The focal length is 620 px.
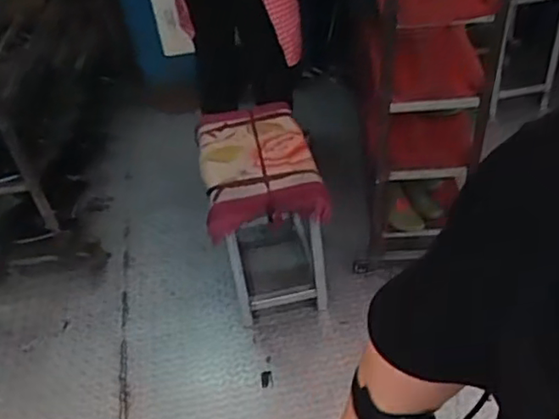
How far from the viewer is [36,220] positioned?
6.489 feet

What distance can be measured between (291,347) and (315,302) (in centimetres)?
15.7

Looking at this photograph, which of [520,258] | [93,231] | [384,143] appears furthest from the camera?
[93,231]

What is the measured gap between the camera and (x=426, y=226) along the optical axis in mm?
1880

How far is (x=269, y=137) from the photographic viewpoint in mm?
1793

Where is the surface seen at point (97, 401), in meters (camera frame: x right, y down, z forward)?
(-0.516, 0.543, 1.735)

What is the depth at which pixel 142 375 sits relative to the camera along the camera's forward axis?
178.6 centimetres

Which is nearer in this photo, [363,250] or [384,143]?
[384,143]

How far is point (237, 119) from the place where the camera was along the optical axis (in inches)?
74.26

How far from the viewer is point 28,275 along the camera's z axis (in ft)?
6.870

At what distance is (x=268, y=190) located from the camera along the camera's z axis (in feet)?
5.193

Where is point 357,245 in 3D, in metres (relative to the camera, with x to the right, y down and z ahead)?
(0.245, 0.113, 1.943)

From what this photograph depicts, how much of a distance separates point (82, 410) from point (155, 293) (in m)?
0.469

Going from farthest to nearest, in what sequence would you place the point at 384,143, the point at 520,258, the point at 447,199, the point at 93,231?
1. the point at 93,231
2. the point at 447,199
3. the point at 384,143
4. the point at 520,258

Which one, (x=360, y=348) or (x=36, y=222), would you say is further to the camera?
(x=36, y=222)

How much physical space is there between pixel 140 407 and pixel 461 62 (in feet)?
4.186

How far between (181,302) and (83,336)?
325mm

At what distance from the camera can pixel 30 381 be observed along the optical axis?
181.1cm

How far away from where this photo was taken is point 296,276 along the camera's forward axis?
6.195 ft

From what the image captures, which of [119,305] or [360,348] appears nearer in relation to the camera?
[360,348]

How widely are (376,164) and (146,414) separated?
0.938 metres

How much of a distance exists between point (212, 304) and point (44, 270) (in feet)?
1.927

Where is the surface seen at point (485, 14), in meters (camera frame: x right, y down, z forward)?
(0.494, -0.467, 1.491)
